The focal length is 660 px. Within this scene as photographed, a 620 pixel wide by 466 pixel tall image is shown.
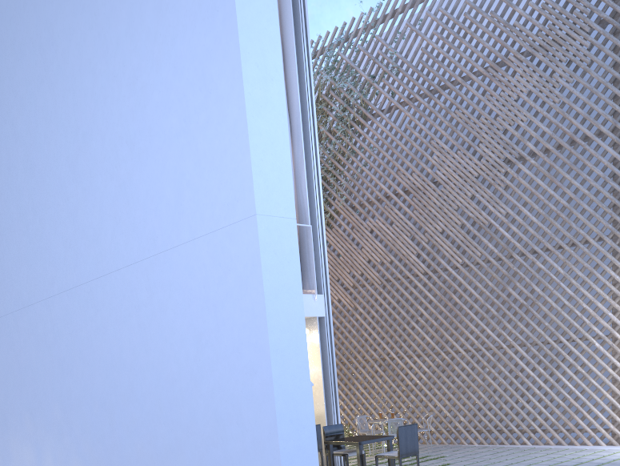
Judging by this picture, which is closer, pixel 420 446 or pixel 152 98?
pixel 152 98

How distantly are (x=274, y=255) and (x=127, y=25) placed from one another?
1314 millimetres

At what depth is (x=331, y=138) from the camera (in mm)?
7762

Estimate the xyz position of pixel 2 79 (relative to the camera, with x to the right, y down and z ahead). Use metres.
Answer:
(-1.80, -0.81, 4.62)

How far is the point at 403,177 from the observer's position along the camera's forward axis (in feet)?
23.2

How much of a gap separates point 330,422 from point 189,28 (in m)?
3.09

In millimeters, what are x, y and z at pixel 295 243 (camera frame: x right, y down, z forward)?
(-57, 43, 2774)

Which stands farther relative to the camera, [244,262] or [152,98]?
[152,98]

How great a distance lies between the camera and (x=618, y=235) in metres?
5.58

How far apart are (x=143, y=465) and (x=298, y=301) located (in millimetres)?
1394

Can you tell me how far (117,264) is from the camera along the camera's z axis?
11.6 feet

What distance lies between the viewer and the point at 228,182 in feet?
9.25

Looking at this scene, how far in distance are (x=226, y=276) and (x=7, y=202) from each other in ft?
8.17

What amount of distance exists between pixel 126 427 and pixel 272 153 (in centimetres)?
168

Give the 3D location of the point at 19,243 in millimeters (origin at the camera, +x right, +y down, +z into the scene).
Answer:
(-1849, 81, 4581)

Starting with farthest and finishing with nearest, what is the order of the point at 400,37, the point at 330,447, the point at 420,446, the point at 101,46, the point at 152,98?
1. the point at 400,37
2. the point at 420,446
3. the point at 330,447
4. the point at 101,46
5. the point at 152,98

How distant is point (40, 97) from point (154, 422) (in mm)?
1923

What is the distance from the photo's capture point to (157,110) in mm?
3233

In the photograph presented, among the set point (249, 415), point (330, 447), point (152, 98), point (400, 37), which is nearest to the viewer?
point (249, 415)

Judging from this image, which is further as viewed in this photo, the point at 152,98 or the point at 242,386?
the point at 152,98

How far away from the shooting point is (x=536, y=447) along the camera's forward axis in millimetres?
5496

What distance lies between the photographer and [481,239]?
6413 millimetres

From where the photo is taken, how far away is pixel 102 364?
3717 millimetres
